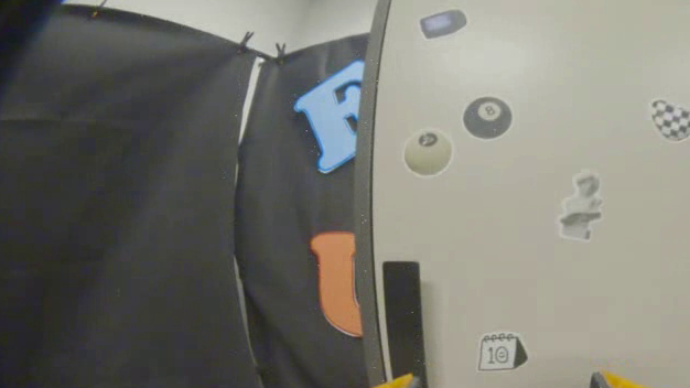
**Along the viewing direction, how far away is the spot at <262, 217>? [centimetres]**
106.3

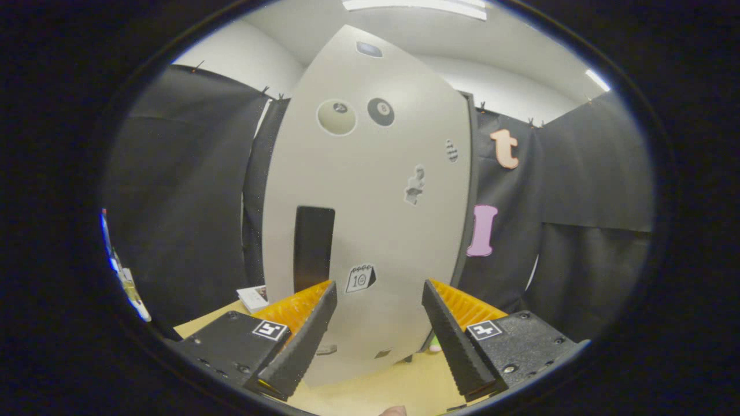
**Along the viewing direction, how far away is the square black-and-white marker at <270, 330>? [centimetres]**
6.5

